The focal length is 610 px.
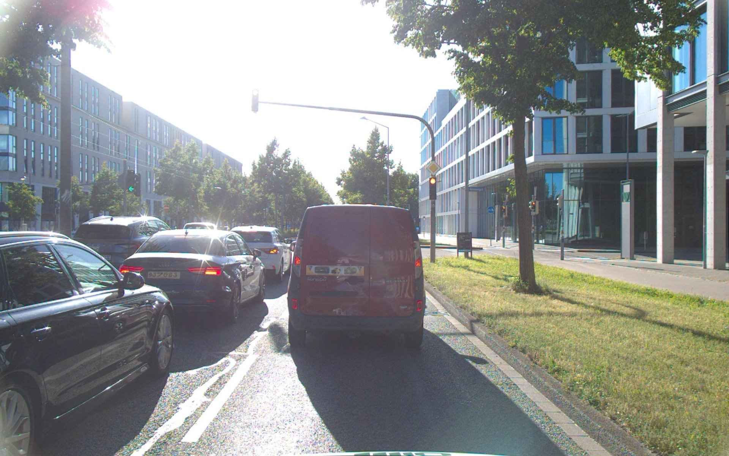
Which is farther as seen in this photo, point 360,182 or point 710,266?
point 360,182

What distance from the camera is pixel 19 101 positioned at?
50.9 feet

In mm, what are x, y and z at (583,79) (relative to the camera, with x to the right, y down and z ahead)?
(4799, -3100, 13794)

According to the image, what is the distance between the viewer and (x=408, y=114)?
2360cm

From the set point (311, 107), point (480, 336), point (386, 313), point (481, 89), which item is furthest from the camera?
point (311, 107)

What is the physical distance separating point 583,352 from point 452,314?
4598 millimetres

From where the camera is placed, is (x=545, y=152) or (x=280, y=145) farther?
(x=280, y=145)

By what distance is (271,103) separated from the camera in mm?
23458

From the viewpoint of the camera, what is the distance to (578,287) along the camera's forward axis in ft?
50.8

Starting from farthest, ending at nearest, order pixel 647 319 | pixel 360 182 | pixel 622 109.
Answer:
pixel 360 182 → pixel 622 109 → pixel 647 319

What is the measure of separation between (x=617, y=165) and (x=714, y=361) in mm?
49569

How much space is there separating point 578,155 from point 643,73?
3718cm

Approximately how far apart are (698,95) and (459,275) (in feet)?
53.5

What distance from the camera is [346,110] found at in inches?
926

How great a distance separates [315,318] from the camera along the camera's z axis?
747 centimetres

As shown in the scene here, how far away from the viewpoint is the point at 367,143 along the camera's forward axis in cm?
6866

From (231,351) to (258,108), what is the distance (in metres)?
16.8

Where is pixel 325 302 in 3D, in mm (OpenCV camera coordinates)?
(-547, 908, 7455)

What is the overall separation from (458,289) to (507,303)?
7.97 feet

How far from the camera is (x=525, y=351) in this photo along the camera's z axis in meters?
7.14

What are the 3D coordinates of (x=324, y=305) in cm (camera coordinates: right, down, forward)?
(-56, 95, 753)

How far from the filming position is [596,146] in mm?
49094

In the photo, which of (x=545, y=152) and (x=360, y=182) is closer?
(x=545, y=152)
